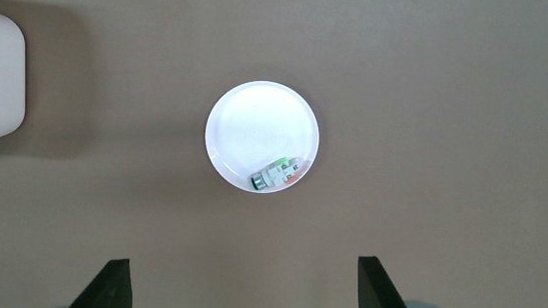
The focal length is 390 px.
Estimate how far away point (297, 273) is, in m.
0.680
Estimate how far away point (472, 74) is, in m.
0.611
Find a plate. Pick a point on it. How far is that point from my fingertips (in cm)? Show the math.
Where the fingertips would meet: pixel (244, 265), depth ≈ 16.4 cm
Plate: pixel (262, 123), depth ≈ 63.8 cm
Forward = object depth - fingertip depth = 63.8 - 16.4 = 47.4 cm
Right of the fingertips ≈ -0.2 cm
Down from the fingertips ≈ -6.1 cm
Total distance = √(forward² + right² + down²) = √(47.4² + (-0.2)² + (-6.1)²) = 47.8 cm
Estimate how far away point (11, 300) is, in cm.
71.3
